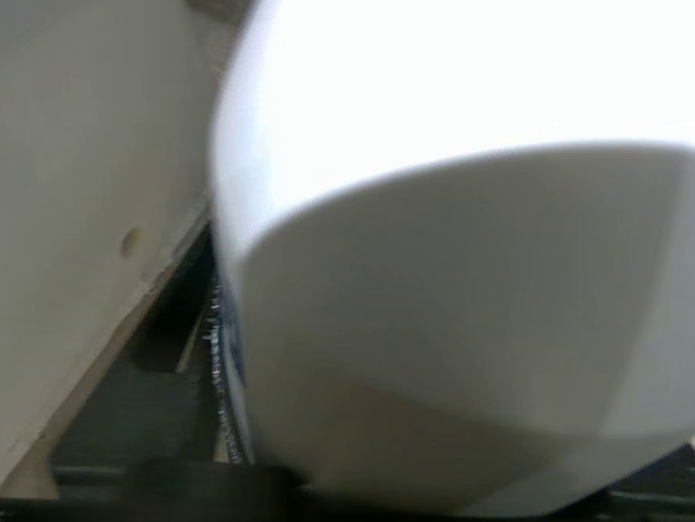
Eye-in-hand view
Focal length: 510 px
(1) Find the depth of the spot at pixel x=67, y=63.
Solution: 0.190 metres
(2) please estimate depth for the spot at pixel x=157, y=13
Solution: 0.225 metres
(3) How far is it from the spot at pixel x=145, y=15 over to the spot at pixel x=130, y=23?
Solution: 0.009 metres
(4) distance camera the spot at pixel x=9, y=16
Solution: 0.163 metres
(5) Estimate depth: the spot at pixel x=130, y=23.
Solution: 0.213 metres
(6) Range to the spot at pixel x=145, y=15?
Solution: 0.218 metres
